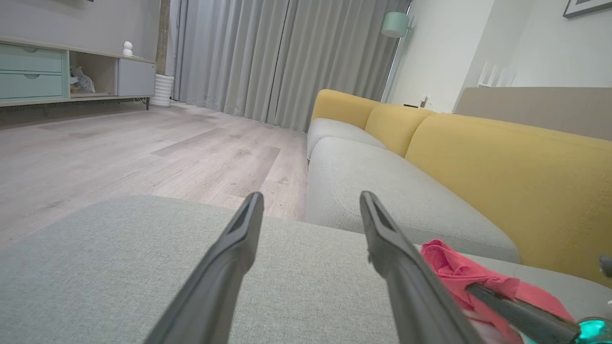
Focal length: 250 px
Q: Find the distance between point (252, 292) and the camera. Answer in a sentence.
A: Its depth is about 24.9 cm.
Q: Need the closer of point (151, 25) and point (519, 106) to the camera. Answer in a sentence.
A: Point (519, 106) sits closer.
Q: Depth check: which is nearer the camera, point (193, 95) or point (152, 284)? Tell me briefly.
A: Going with point (152, 284).
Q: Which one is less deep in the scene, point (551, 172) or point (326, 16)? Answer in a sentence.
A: That would be point (551, 172).
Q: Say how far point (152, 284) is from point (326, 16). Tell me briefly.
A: ~372.0 cm
